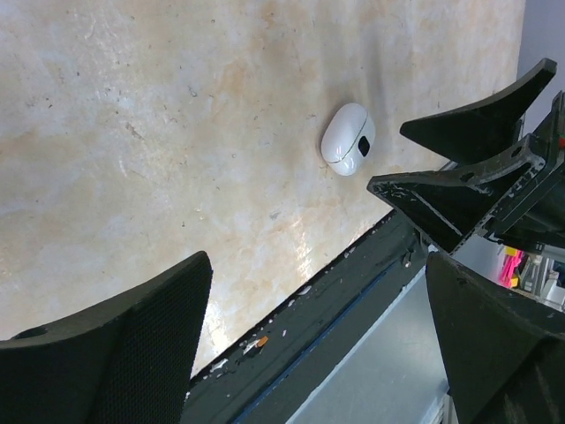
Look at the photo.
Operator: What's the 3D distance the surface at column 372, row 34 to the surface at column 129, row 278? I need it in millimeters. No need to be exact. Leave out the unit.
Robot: 259
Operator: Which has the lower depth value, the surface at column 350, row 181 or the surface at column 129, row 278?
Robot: surface at column 129, row 278
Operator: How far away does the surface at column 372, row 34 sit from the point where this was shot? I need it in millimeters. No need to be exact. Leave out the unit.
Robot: 309
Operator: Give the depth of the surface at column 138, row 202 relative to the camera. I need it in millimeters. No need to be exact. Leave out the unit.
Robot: 210
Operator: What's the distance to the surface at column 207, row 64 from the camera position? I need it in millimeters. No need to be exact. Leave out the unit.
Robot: 216
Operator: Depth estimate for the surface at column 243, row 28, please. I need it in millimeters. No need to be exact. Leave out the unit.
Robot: 225
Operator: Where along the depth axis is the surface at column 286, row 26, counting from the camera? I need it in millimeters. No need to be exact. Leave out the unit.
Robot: 247
